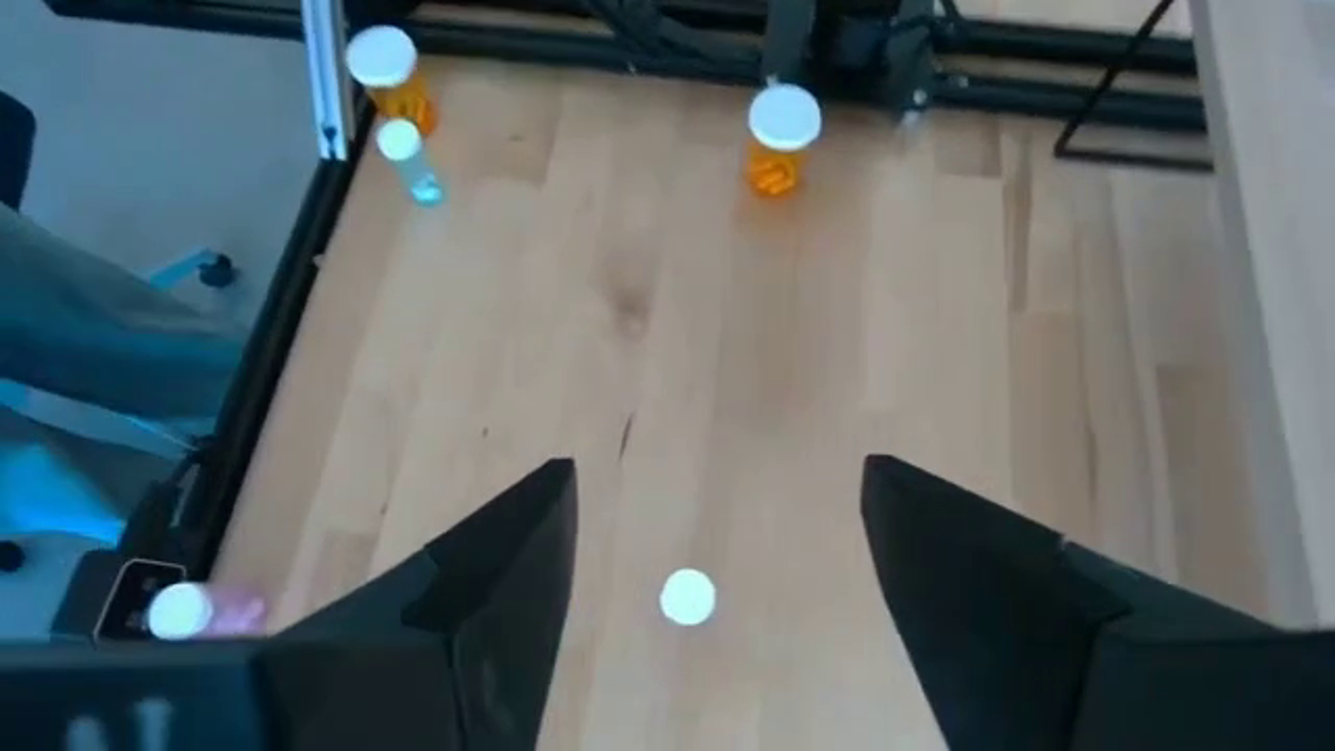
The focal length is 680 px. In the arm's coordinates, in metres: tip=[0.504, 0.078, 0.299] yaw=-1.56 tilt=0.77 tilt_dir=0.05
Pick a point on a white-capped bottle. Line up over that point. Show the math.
White-capped bottle: pixel (689, 597)
Spot straight below the gripper: (709, 604)
Gap right in the image ≈ -0.010 m
Gap up in the image ≈ 0.003 m
Image right, in the arm's axes = (cos(yaw), sin(yaw)) = (cos(-1.56), sin(-1.56)) = (0.011, -1.000)
Image up, in the arm's axes = (-sin(yaw), cos(yaw)) = (1.000, 0.011)
Move = gap right · image right + gap up · image up = -0.010 · (0.011, -1.000) + 0.003 · (1.000, 0.011) = (0.003, 0.010) m
New position = tip + move = (0.504, 0.078) + (0.003, 0.010) = (0.507, 0.088) m
Length of the move = √(0.003² + 0.010²) = 0.010 m
Already lined up (within 0.02 m)? 0.010 < 0.02, so yes
